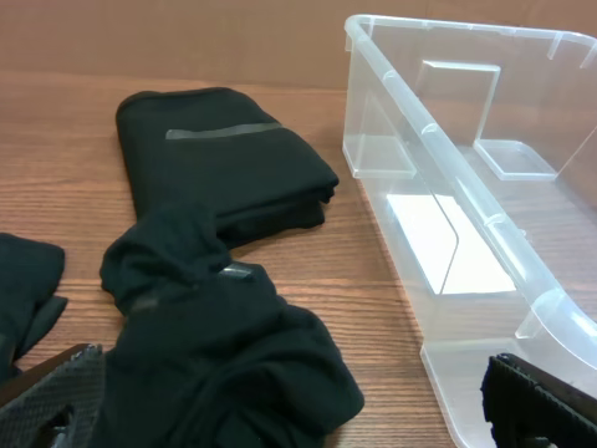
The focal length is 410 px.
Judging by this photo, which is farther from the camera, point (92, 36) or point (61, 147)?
point (92, 36)

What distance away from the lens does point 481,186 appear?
18.7cm

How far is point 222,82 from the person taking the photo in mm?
576

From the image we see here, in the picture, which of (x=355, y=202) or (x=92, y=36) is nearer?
(x=355, y=202)

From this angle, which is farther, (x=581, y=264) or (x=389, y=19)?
(x=389, y=19)

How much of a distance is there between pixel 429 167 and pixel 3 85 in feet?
1.768

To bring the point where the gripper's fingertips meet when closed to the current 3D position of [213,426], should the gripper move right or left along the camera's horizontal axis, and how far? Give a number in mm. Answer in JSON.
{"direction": "left", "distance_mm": 39}

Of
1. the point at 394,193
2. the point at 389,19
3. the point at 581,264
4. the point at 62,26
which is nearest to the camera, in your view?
the point at 394,193

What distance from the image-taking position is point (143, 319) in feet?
0.717

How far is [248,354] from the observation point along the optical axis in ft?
0.651

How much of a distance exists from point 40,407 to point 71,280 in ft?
0.809

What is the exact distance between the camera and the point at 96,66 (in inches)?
21.68

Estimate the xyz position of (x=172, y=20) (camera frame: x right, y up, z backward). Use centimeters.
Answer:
(-16.4, 26.4, -52.3)

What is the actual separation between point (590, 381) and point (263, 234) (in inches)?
9.45

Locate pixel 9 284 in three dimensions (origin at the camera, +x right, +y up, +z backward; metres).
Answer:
(-0.183, -0.038, -0.254)

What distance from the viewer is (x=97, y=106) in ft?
1.594

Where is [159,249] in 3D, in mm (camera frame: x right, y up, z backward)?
(-87, -16, -255)

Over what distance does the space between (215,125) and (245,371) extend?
0.878 feet

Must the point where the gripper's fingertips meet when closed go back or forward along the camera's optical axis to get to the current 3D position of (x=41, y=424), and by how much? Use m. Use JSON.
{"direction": "back", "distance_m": 0.022}

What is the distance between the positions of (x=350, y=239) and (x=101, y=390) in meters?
0.275

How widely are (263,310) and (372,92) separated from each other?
20.9 centimetres

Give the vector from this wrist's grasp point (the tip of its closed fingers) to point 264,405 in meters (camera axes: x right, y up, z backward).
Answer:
(-0.015, -0.053, -0.100)

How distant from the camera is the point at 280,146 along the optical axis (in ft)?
1.206

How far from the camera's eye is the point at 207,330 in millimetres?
203

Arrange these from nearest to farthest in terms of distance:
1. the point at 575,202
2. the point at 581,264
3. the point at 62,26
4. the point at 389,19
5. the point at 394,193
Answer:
1. the point at 394,193
2. the point at 581,264
3. the point at 389,19
4. the point at 575,202
5. the point at 62,26

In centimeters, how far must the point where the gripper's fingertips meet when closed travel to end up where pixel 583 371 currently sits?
9.6

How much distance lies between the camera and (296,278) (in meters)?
0.313
